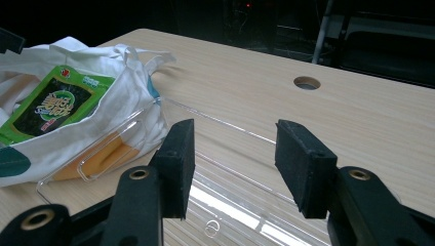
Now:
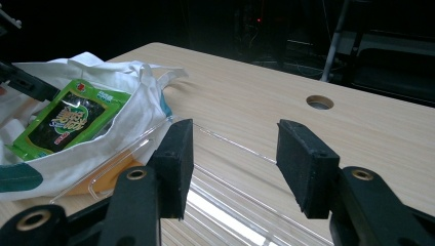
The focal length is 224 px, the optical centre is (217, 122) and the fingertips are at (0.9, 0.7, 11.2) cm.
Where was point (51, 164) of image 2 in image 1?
[38, 147]
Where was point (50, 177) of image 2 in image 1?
[38, 161]
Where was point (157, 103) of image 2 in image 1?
[144, 86]
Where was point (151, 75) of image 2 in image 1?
[137, 59]
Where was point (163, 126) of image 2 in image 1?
[151, 109]
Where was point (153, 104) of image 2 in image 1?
[140, 86]
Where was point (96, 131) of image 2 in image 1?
[84, 116]
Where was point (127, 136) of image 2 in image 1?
[115, 118]
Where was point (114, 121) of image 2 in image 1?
[100, 103]
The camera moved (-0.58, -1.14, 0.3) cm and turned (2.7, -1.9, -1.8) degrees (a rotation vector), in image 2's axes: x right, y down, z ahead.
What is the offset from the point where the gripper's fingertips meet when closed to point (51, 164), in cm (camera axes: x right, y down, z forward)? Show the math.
In image 1: (38, 147)
Lens distortion: small
Without the rotation = (38, 147) rotated by (-2.7, 1.9, 1.8) degrees = (48, 152)
Parallax in y = 152 - 164 = -12 px
Pixels from centre = 152 - 122 = 30 px
Depth = (focal length × move down - pixels from centre × move ahead) / parallax = (224 × (-1.14) - 30 × 0.3) / (-12) = (-255.36 - 9) / (-12) = -264.36 / (-12) = 22.0 cm
Right of the camera = (x - centre x) × depth / focal length = (51 - 217) × 22.0 / 224 = -16.3 cm
Down from the camera = (y - centre y) × depth / focal length = (164 - 122) × 22.0 / 224 = 4.1 cm
From the fingertips = (right, down, depth) - fingertips = (-16.3, 4.1, 22.0) - (0.9, 0.7, 11.2) = (-17.2, 3.4, 10.8) cm
Between the fingers? no
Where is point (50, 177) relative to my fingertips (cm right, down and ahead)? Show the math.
In image 1: (38, 161)
Lens distortion: small
Without the rotation = (38, 161) rotated by (-2.7, 1.9, 1.8) degrees = (47, 165)
Parallax in y = 165 - 177 = -12 px
Pixels from centre = 165 - 122 = 43 px
Depth = (focal length × move down - pixels from centre × move ahead) / parallax = (224 × (-1.14) - 43 × 0.3) / (-12) = (-255.36 - 12.9) / (-12) = -268.26 / (-12) = 22.4 cm
Right of the camera ≈ -16.9 cm
Down from the camera ≈ 5.6 cm
From the fingertips = (right, down, depth) - fingertips = (-16.9, 5.6, 22.4) - (0.9, 0.7, 11.2) = (-17.8, 4.9, 11.2) cm
Between the fingers? no
